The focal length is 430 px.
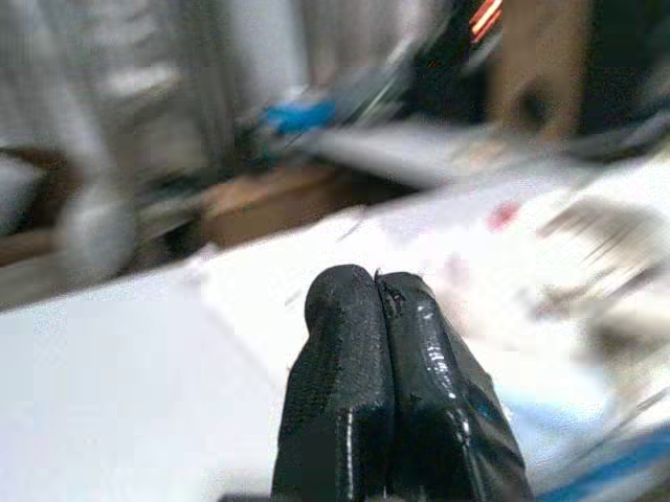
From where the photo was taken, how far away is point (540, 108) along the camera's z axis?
0.934m

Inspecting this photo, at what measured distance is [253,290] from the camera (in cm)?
51.0

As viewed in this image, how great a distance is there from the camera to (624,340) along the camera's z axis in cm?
24.5

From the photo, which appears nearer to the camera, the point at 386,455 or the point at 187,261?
the point at 386,455

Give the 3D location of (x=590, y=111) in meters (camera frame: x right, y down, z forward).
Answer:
(0.517, -0.286, 0.851)

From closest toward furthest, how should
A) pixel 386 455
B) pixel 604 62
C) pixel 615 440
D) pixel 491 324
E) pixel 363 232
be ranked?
pixel 386 455
pixel 615 440
pixel 491 324
pixel 363 232
pixel 604 62

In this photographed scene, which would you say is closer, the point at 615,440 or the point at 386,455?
the point at 386,455

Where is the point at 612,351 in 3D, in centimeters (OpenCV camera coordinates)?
(15.7, 5.7, 23.9)

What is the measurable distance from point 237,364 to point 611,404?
0.309 metres

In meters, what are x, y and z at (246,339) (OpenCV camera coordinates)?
(-0.092, 0.090, 0.438)

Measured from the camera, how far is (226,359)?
16.42 inches

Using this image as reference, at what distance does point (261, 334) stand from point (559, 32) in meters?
0.857

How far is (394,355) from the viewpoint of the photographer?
6.8 centimetres

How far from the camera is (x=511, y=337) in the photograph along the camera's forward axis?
0.275 metres

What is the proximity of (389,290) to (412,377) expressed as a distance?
22 mm

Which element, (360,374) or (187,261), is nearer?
(360,374)

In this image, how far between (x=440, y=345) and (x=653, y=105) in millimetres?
1075

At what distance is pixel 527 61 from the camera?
3.058ft

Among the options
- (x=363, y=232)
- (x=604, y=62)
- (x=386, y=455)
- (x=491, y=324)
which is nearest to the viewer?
(x=386, y=455)

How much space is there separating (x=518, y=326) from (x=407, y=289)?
0.231 meters

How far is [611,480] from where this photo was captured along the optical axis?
217 millimetres

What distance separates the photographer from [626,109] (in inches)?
33.78

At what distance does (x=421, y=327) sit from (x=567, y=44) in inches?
39.14
